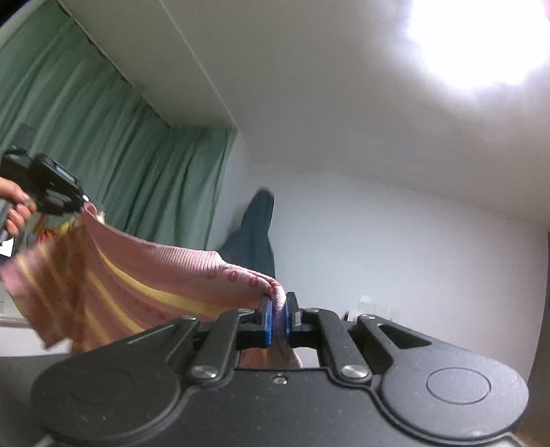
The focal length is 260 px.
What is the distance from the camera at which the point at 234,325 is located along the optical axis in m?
0.087

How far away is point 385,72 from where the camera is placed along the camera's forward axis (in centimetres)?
89.2

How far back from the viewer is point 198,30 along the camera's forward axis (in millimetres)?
885

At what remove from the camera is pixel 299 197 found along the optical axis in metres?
1.974

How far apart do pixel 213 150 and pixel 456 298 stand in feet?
6.801

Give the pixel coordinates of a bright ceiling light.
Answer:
[481, 41]

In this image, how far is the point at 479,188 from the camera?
4.479 ft

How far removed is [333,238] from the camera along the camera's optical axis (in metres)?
1.857

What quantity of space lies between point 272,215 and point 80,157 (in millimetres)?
1455

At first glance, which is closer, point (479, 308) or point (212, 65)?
point (212, 65)

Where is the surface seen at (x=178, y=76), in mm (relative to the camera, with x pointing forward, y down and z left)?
(1234, -985, 603)

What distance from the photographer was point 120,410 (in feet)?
0.121

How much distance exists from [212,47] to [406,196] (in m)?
1.673

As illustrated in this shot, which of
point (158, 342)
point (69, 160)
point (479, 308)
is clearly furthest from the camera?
point (479, 308)

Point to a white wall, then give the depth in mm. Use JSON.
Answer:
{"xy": [395, 241], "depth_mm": 1748}

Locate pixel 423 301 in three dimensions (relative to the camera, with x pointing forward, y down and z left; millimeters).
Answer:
(1599, 443, -1044)

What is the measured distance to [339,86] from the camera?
108.6 cm

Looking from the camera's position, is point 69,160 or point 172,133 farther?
point 172,133

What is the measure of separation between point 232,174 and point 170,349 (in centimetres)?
189.0
